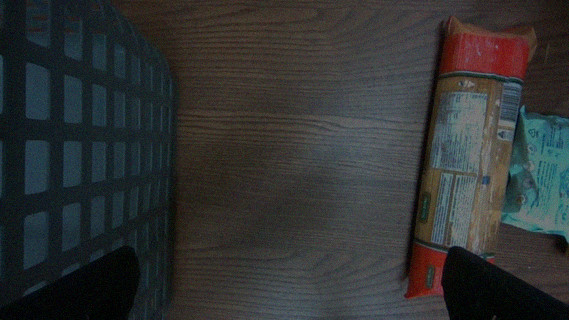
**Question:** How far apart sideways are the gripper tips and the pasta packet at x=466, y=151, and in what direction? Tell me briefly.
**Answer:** 7.3 inches right, roughly.

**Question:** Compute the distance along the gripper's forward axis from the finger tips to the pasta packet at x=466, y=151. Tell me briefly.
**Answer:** Roughly 7.7 inches ahead of the tips.

